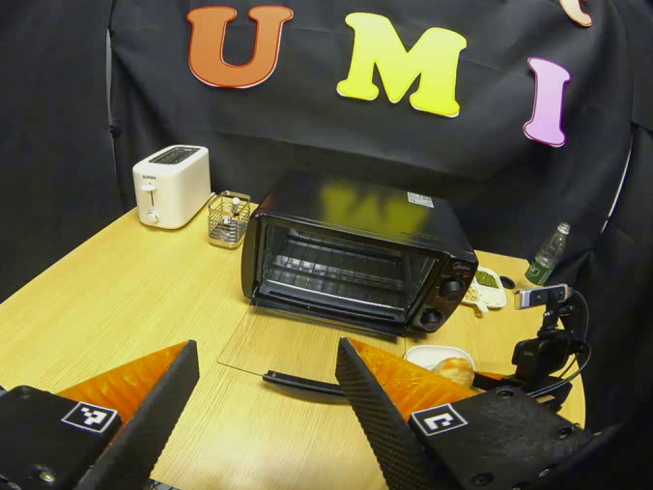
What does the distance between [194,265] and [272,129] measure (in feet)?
1.503

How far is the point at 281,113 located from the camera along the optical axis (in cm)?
72.4

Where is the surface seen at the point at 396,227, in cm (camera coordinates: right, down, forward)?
(9.5, -2.5, 41.1)

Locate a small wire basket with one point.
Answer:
[228,218]

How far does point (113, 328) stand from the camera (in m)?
0.363

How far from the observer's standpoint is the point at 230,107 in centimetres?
72.0

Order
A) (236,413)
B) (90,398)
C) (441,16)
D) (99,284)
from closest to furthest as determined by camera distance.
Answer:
(90,398) → (236,413) → (99,284) → (441,16)

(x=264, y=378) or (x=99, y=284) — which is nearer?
(x=264, y=378)

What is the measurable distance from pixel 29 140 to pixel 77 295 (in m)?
0.529

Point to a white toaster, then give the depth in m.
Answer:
(171, 185), 0.531 m

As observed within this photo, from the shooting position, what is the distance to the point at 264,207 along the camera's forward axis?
403 millimetres

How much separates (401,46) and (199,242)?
71.3cm

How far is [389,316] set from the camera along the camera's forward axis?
463 mm

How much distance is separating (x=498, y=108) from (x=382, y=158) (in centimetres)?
36.9

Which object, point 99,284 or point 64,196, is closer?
point 99,284

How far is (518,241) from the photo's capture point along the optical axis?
832mm

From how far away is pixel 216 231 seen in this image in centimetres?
58.8

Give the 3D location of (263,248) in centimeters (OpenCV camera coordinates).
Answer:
(-8.6, 0.7, 41.7)

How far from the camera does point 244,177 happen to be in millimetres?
825
